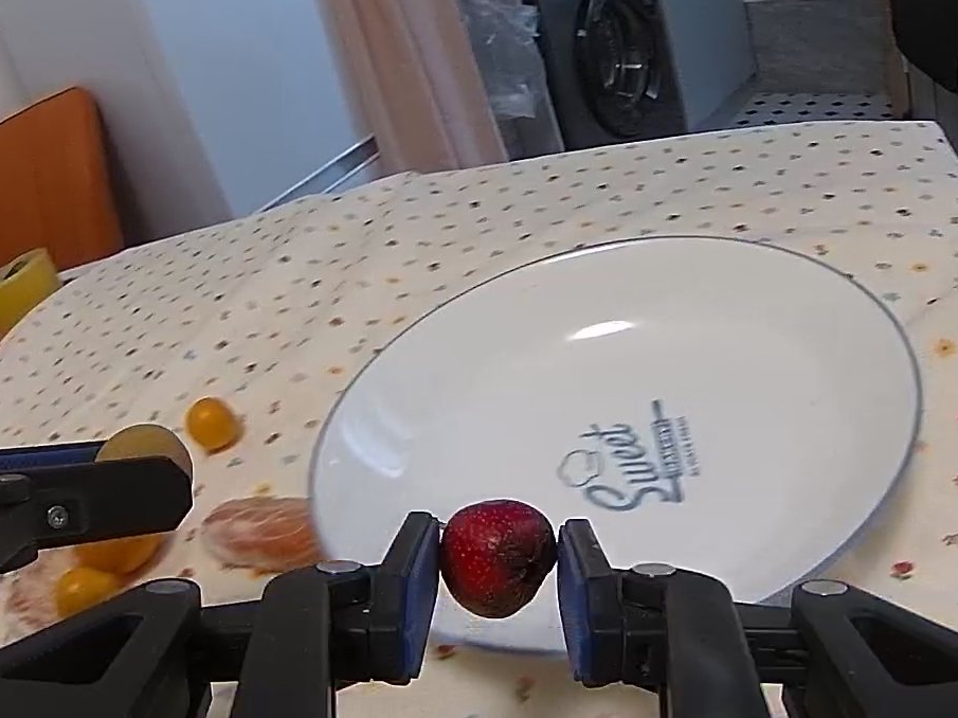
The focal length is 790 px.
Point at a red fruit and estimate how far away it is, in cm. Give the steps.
Position in the image: (494, 545)
Edges: (498, 500), (498, 617)
Span in the image = 617 − 500 = 117 px
Actual span ≈ 2.0 cm
Distance = focal length × actual span / span in the image = 790 × 2.0 / 117 = 13.5 cm
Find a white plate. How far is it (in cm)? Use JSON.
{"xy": [706, 397], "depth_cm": 29.0}
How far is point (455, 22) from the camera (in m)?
1.337
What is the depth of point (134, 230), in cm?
127.4
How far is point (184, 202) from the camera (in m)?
1.154
